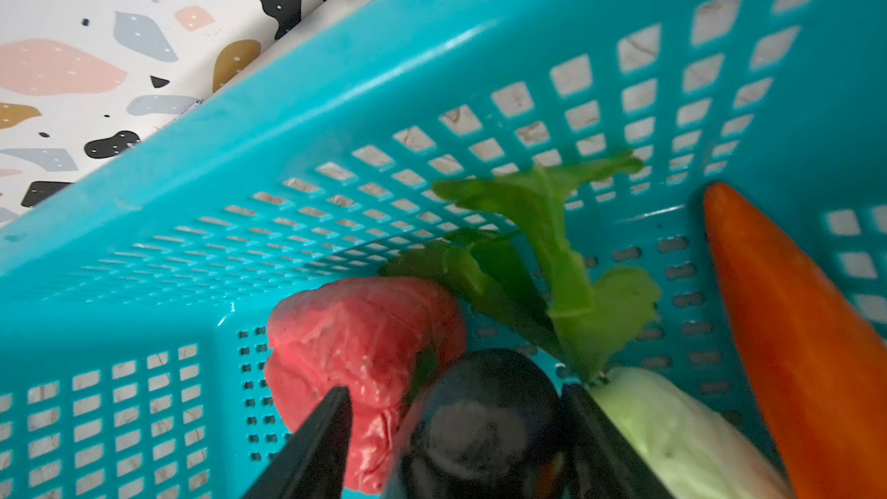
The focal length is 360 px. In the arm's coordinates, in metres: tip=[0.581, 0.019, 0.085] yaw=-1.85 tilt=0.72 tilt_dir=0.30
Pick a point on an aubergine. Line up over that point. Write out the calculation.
Aubergine: pixel (483, 436)
Where the gripper would land: (452, 403)
Offset right in the picture ≈ 0.014 m
Offset up in the picture ≈ 0.000 m
Picture right, in the arm's axes = (cos(yaw), sin(yaw)) = (cos(-1.85), sin(-1.85)) = (-0.276, -0.961)
Picture up, in the arm's axes = (-sin(yaw), cos(yaw)) = (0.961, -0.276)
Move = offset right · picture right + offset up · picture up = 0.014 · (-0.276, -0.961) + 0.000 · (0.961, -0.276) = (-0.004, -0.013) m
Goal = tip + move = (0.581, 0.019) + (-0.004, -0.013) = (0.577, 0.006) m
Distance to move = √((-0.004)² + (-0.013)²) = 0.014 m
Lined up to begin with (within 0.02 m)? 0.014 < 0.02, so yes
